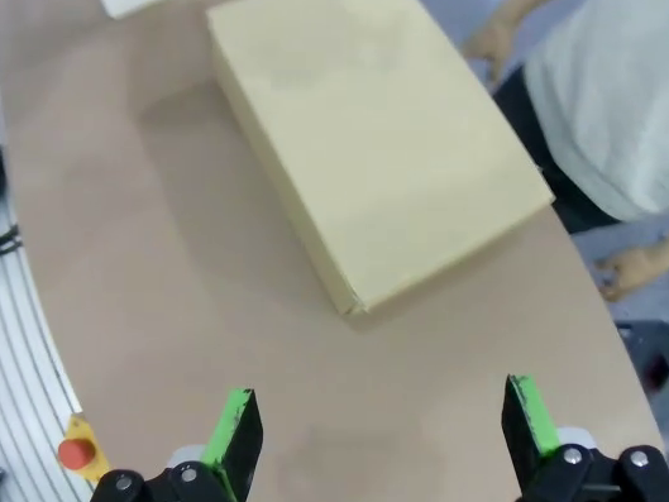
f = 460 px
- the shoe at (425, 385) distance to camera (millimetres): Not in view.
- box pixel: (372, 119)
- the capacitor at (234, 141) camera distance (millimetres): No capacitor visible.
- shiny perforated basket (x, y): Not in view.
- Euclidean pixel (304, 226)–pixel (316, 204) (millimetres): 56
